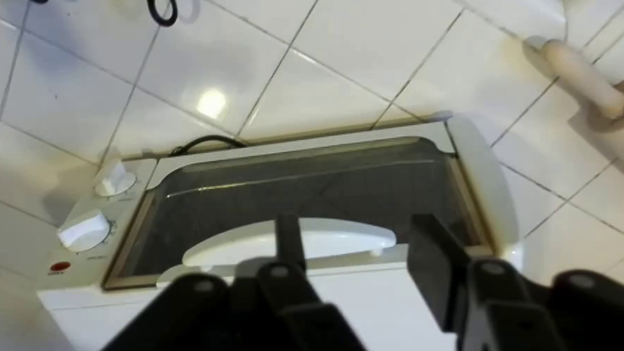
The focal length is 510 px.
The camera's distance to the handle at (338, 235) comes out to 33.4 cm.
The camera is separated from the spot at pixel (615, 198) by 56.0 cm.
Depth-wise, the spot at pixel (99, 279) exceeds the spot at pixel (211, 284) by 25.4 cm.
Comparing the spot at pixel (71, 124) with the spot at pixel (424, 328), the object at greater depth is the spot at pixel (71, 124).
